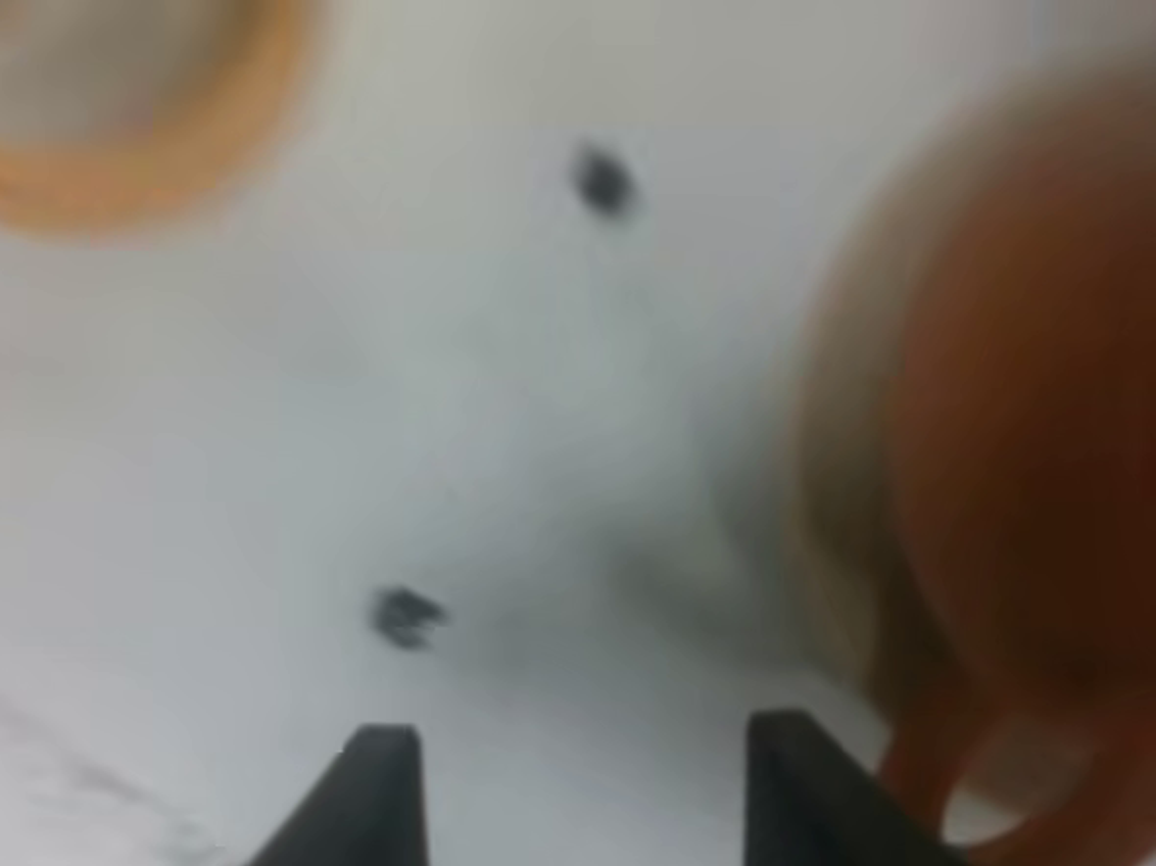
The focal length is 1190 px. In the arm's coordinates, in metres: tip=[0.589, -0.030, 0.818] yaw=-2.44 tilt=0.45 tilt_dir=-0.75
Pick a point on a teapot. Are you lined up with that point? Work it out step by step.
Teapot: at (1019, 451)
Spot straight below the gripper: (559, 690)
Offset right in the picture ≈ 0.065 m
Offset up in the picture ≈ 0.035 m
Picture right, in the arm's axes = (cos(yaw), sin(yaw)) = (cos(-2.44), sin(-2.44)) = (-0.764, -0.645)
Picture up, in the arm's axes = (-sin(yaw), cos(yaw)) = (0.645, -0.764)
Move = offset right · picture right + offset up · picture up = 0.065 · (-0.764, -0.645) + 0.035 · (0.645, -0.764) = (-0.027, -0.069) m
Target = tip + move = (0.589, -0.030) + (-0.027, -0.069) = (0.562, -0.099) m
Distance to move = √((-0.027)² + (-0.069)²) = 0.074 m
Lined up (within 0.02 m)? 0.074 ≥ 0.02, so no
